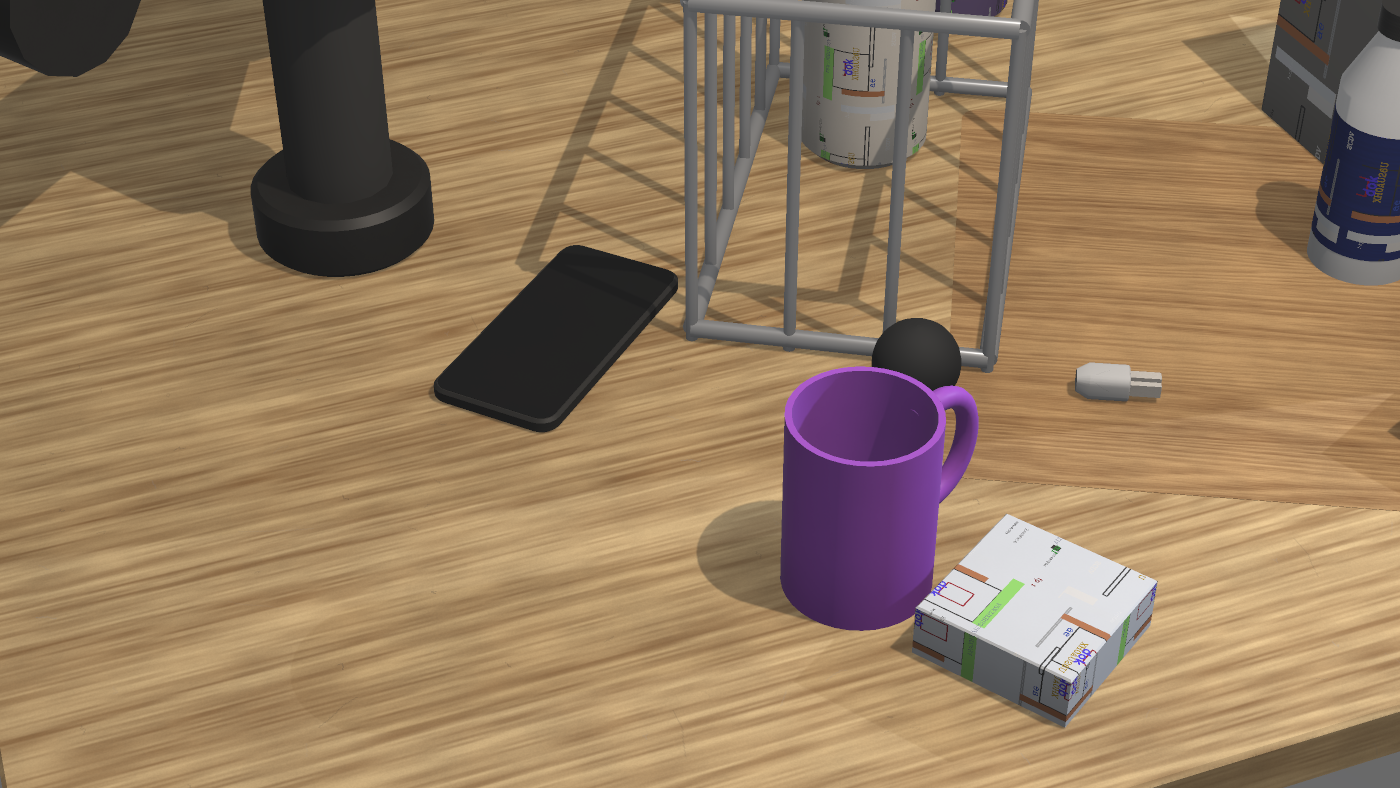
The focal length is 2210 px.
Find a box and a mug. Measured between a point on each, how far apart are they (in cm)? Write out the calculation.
Box: at (1034, 618), depth ≈ 90.6 cm
Mug: at (863, 508), depth ≈ 89.8 cm
Offset in the image plane ≈ 8.4 cm
Depth offset = 90.6 − 89.8 = 0.8 cm
Distance = √(offset in the image plane² + depth offset²) = √(8.4² + 0.8²) = 8.4 cm
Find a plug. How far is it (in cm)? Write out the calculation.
Position in the image: (1116, 382)
Edges: (1075, 379), (1161, 385)
Size in the image = √((1161 − 1075)² + (385 − 379)²) = 86 px
Physical size ≈ 4.1 cm
Distance = focal length × physical size / size in the image = 2210 × 4.1 / 86 = 105.4 cm
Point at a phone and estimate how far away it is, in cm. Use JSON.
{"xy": [556, 338], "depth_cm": 109.3}
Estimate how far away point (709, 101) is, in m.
1.080
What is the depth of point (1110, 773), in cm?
87.5
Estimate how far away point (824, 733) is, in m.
0.893
